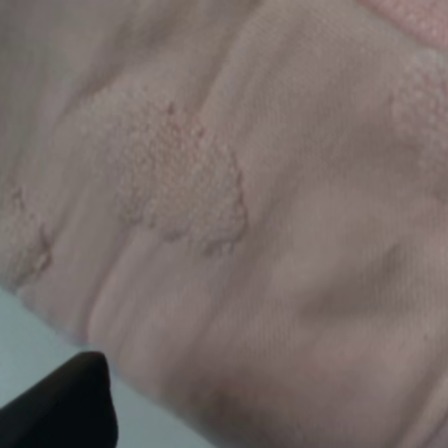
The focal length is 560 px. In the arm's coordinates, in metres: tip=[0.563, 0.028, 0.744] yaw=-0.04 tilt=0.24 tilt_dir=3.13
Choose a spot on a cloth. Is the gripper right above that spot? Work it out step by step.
Cloth: at (312, 214)
Going straight down, the gripper lands at: (328, 344)
Error right in the image ≈ -0.005 m
Error up in the image ≈ 0.030 m
Image right, in the arm's axes = (cos(yaw), sin(yaw)) = (cos(-0.04), sin(-0.04)) = (0.999, -0.040)
Image up, in the arm's axes = (-sin(yaw), cos(yaw)) = (0.040, 0.999)
Move = error right · image right + error up · image up = -0.005 · (0.999, -0.040) + 0.030 · (0.040, 0.999) = (-0.004, 0.030) m
Goal = tip + move = (0.563, 0.028) + (-0.004, 0.030) = (0.559, 0.058) m
Length of the move = √((-0.004)² + 0.030²) = 0.030 m
Lined up (within 0.02 m)? 0.030 ≥ 0.02, so no
